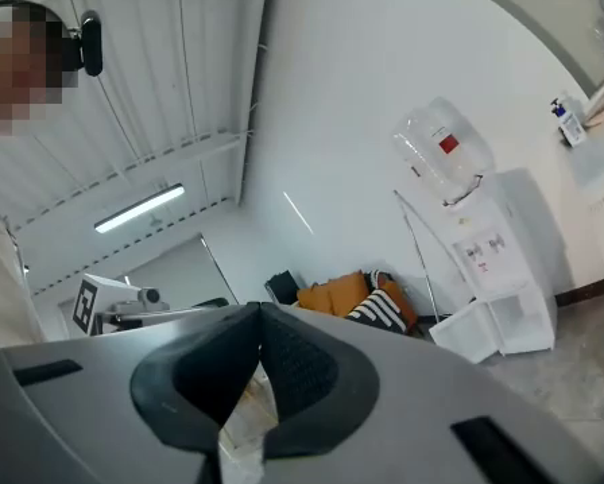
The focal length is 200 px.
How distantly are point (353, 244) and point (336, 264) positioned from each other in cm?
50.8

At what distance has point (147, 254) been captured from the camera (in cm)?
328.1

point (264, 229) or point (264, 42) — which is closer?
point (264, 42)

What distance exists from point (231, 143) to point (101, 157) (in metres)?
1.532

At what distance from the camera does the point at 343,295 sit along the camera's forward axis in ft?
6.024

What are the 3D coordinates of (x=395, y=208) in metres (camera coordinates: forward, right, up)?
(1.363, 0.643, 0.212)

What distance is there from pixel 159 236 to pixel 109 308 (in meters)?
4.158

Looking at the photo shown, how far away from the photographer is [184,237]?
3576mm

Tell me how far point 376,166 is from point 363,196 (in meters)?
0.289

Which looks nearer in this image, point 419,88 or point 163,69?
point 419,88

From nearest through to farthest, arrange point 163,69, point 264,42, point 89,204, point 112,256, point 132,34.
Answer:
1. point 132,34
2. point 163,69
3. point 264,42
4. point 89,204
5. point 112,256

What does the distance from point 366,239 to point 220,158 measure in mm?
2258

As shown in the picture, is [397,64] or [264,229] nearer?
[397,64]

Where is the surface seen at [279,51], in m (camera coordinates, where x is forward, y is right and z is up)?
(1.238, -0.112, 1.553)

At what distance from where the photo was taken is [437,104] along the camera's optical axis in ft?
2.606

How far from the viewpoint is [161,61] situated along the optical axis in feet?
3.162

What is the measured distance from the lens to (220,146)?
86.34 inches

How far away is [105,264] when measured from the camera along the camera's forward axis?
9.559 ft

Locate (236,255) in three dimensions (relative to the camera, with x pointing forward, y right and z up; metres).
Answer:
(3.708, -1.209, -0.277)

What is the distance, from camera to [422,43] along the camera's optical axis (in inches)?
25.26

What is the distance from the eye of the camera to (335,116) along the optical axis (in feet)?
4.275

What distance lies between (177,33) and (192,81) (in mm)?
504

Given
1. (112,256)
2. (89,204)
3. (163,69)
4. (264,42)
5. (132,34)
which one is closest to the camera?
(132,34)
